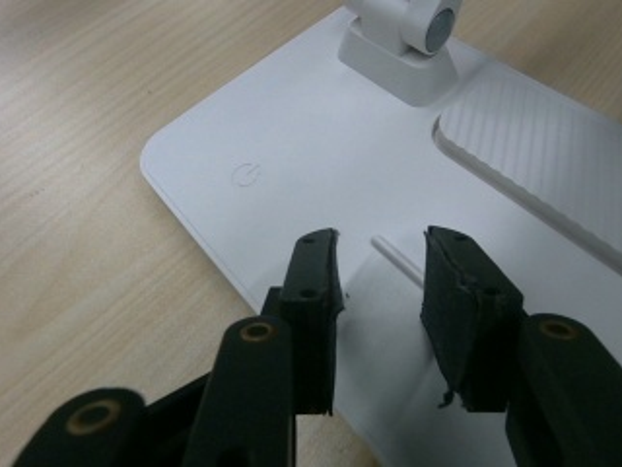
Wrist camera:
> I'd like to know which is nearer the camera: pixel (148, 119) or pixel (240, 216).
Pixel (240, 216).
> Of the two, pixel (582, 394) and pixel (70, 148), which one is farther back?
Pixel (70, 148).
> I'd like to know which is nearer the camera: pixel (16, 318) or pixel (35, 135).
Pixel (16, 318).
